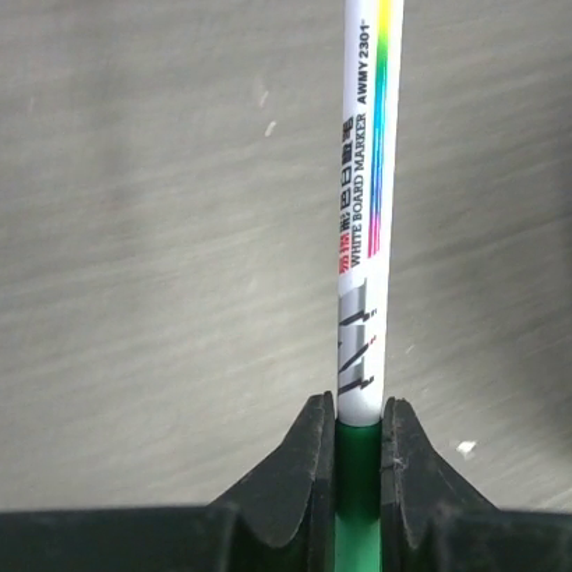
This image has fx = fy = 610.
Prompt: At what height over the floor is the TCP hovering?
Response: 6.9 inches

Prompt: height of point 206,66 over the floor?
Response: 0.0 inches

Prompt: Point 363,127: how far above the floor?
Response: 8.0 inches

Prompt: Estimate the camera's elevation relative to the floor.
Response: 12.0 inches

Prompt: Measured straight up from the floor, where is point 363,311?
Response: 7.9 inches

